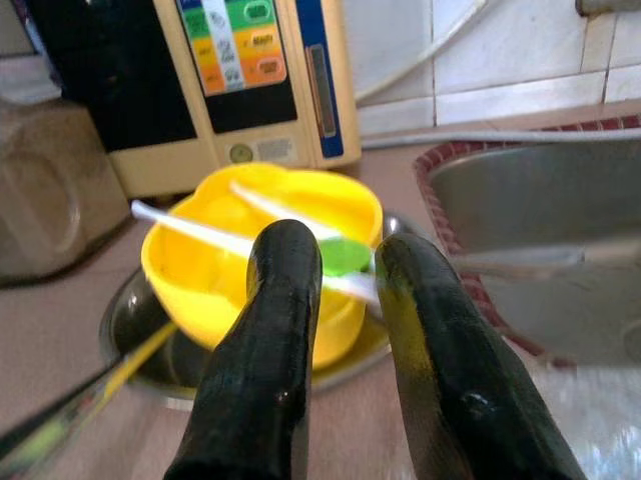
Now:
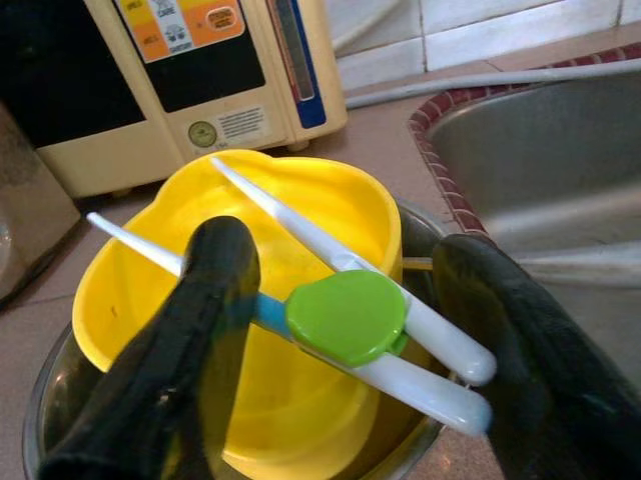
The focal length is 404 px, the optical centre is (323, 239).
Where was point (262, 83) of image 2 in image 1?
[295, 119]
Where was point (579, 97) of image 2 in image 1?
[563, 158]
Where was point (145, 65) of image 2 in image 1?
[205, 97]
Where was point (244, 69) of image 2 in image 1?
[282, 107]
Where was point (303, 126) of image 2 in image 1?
[324, 156]
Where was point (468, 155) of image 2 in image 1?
[464, 197]
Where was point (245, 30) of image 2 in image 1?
[287, 77]
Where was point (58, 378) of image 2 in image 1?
[123, 307]
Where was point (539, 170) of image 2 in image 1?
[527, 218]
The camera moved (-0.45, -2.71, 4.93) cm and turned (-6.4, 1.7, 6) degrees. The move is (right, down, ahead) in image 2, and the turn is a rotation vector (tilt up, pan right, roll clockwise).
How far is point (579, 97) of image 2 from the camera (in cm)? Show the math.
Same point in image 1: (563, 158)
Lens distortion: small
With the camera's turn undone = (563, 158) rotated by (6.4, -1.7, -6) degrees = (542, 87)
Disparity in x = 542 − 579 = -37 px
Pixels from centre = 542 − 323 = 219 px
Depth = (focal length × move right − pixels from centre × move ahead) ÷ disparity = (404 × (-0.45) − 219 × 4.93) ÷ (-37) = (-181.8 − 1079.67) ÷ (-37) = -1261.47 ÷ (-37) = 34.1 cm
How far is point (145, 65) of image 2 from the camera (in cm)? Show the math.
Same point in image 1: (205, 97)
Lens distortion: small
With the camera's turn undone = (205, 97) rotated by (6.4, -1.7, -6) degrees = (169, 57)
Disparity in x = 169 − 145 = 24 px
Pixels from centre = 169 − 323 = -154 px
Depth = (focal length × move right − pixels from centre × move ahead) ÷ disparity = (404 × (-0.45) − (-154) × 4.93) ÷ 24 = (-181.8 − (-759.22)) ÷ 24 = 577.42 ÷ 24 = 24.1 cm
